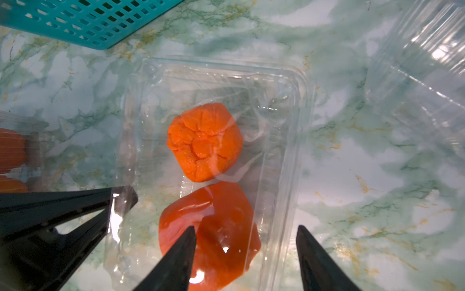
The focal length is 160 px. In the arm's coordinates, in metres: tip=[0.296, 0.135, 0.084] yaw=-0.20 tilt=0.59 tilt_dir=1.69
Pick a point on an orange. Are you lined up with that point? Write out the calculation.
Orange: at (205, 140)
Spot straight below the gripper: (247, 221)
Offset right in the image ≈ -0.036 m
Offset up in the image ≈ 0.055 m
Image right, in the arm's axes = (cos(yaw), sin(yaw)) = (cos(-0.20), sin(-0.20)) = (0.980, -0.199)
Image up, in the arm's axes = (-sin(yaw), cos(yaw)) = (0.199, 0.980)
Move = offset right × image right + offset up × image up = -0.036 × (0.980, -0.199) + 0.055 × (0.199, 0.980) = (-0.024, 0.061) m
New position = tip + move = (0.296, 0.135) + (-0.024, 0.061) = (0.272, 0.196) m
Distance to move = √((-0.024)² + 0.061²) = 0.066 m
Lined up (within 0.02 m)? 0.066 ≥ 0.02, so no
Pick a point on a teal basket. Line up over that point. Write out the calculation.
Teal basket: at (91, 23)
Spot straight below the gripper: (247, 221)
Offset right in the image ≈ -0.175 m
Offset up in the image ≈ 0.176 m
Image right, in the arm's axes = (cos(yaw), sin(yaw)) = (cos(-0.20), sin(-0.20)) = (0.980, -0.199)
Image up, in the arm's axes = (-sin(yaw), cos(yaw)) = (0.199, 0.980)
Move = offset right × image right + offset up × image up = -0.175 × (0.980, -0.199) + 0.176 × (0.199, 0.980) = (-0.136, 0.207) m
New position = tip + move = (0.296, 0.135) + (-0.136, 0.207) = (0.160, 0.342) m
Distance to move = √((-0.136)² + 0.207²) = 0.248 m
Lined up before moving (within 0.02 m)? 0.248 ≥ 0.02, so no
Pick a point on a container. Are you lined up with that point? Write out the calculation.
Container: at (265, 94)
Spot straight below the gripper: (247, 221)
Offset right in the image ≈ 0.010 m
Offset up in the image ≈ 0.106 m
Image right, in the arm's axes = (cos(yaw), sin(yaw)) = (cos(-0.20), sin(-0.20)) = (0.980, -0.199)
Image up, in the arm's axes = (-sin(yaw), cos(yaw)) = (0.199, 0.980)
Move = offset right × image right + offset up × image up = 0.010 × (0.980, -0.199) + 0.106 × (0.199, 0.980) = (0.031, 0.102) m
New position = tip + move = (0.296, 0.135) + (0.031, 0.102) = (0.327, 0.237) m
Distance to move = √(0.031² + 0.102²) = 0.107 m
Lined up (within 0.02 m)? 0.107 ≥ 0.02, so no
